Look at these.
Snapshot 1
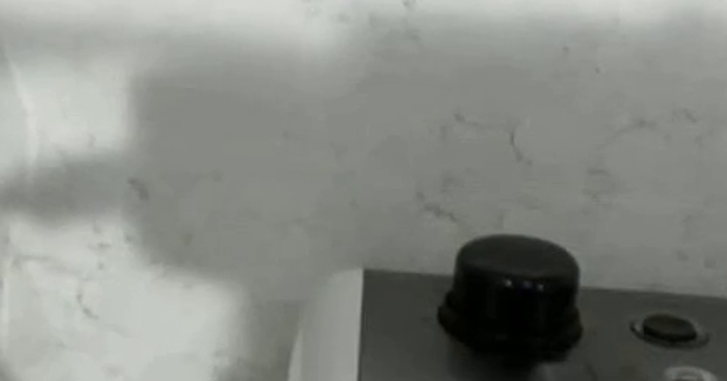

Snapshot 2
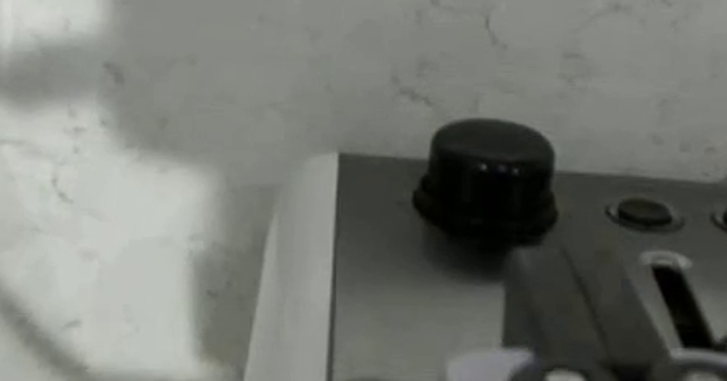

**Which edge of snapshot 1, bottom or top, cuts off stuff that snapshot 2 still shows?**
bottom

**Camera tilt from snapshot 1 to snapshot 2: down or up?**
down

